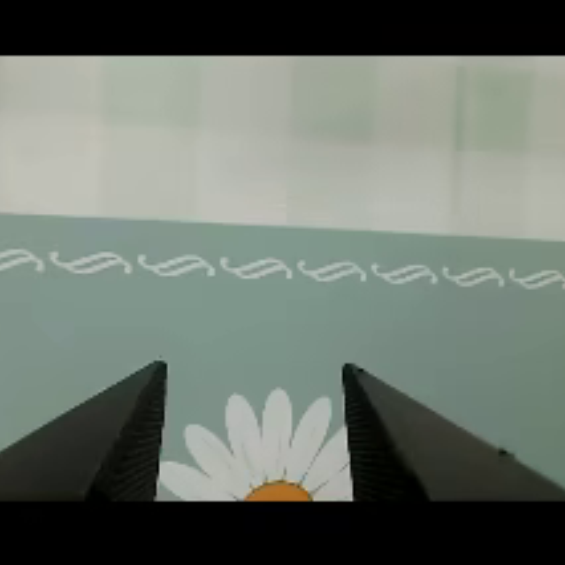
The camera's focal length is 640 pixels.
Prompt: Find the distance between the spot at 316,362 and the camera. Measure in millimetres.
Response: 286

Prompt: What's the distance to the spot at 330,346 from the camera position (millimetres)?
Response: 287

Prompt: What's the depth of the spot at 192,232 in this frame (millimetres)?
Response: 270

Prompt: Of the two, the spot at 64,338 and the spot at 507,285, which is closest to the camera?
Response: spot at 64,338

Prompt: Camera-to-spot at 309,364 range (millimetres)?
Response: 285

